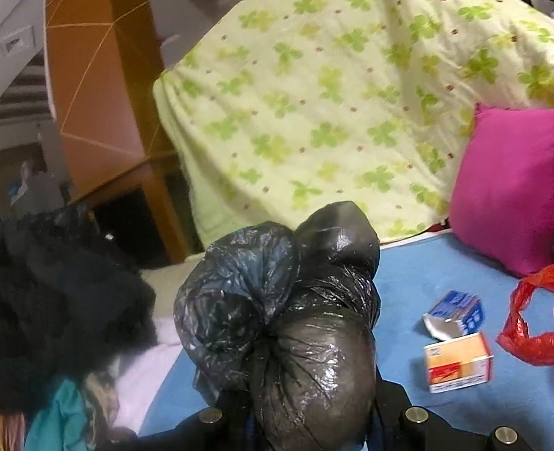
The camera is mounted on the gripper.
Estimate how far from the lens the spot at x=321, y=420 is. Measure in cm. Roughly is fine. 7 cm
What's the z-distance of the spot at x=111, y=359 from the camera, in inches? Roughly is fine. 23 in
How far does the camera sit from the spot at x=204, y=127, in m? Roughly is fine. 1.05 m
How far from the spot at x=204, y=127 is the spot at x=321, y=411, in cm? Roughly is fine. 109 cm
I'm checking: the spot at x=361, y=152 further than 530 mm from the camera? yes
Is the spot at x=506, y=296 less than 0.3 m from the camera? no
